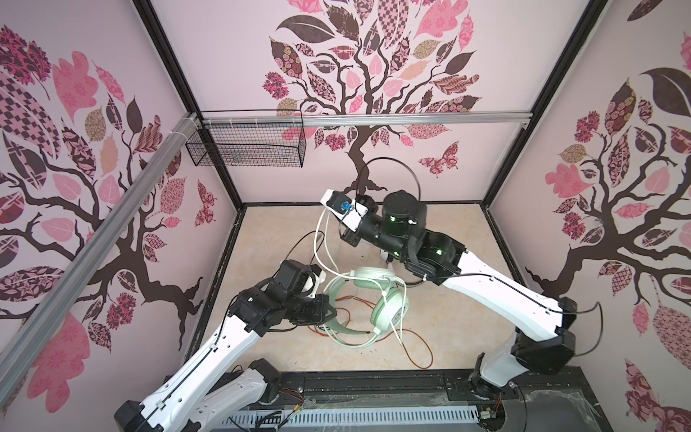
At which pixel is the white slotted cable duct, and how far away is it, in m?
(350, 416), 0.718 m
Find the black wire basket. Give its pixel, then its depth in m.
(243, 138), 0.962 m
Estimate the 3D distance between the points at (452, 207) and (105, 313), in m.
1.218
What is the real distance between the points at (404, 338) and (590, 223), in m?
0.640
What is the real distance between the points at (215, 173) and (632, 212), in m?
1.332
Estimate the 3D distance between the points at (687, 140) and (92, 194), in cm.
124.7
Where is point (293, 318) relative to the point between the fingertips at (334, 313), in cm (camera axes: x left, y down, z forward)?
8.3, -3.0, -12.6
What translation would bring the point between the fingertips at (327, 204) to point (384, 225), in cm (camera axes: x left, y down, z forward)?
-11.1, 4.8, -13.4
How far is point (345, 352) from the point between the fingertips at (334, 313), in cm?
20.1
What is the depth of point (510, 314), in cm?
43.6
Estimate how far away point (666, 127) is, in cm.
56.4
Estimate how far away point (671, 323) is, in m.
0.562
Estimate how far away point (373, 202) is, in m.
0.533
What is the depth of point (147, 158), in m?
0.714
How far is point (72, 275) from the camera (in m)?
0.503
